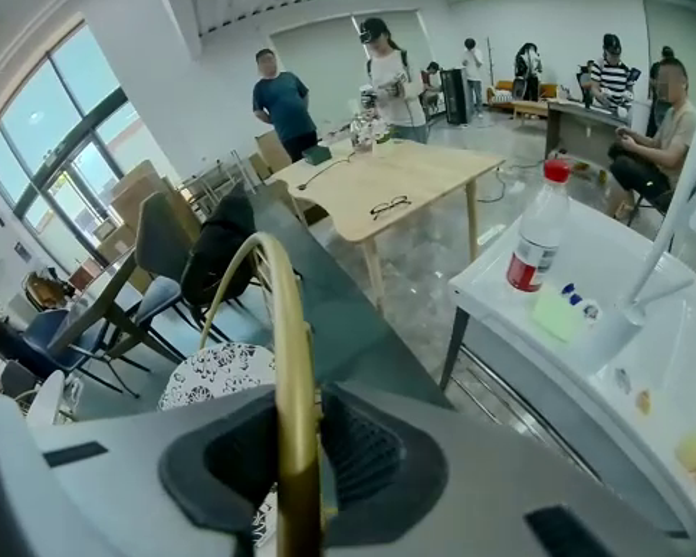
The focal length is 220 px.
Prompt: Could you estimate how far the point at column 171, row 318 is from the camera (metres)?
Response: I'd estimate 1.471 m.

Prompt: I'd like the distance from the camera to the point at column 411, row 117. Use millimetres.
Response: It's about 1388 mm away.

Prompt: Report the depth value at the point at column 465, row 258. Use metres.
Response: Roughly 1.489 m from the viewpoint.

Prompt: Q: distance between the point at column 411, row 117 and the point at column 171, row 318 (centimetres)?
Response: 251.3 cm

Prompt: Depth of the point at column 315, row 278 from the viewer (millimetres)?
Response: Close to 1309 mm.

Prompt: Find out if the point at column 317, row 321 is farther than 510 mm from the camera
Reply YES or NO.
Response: YES

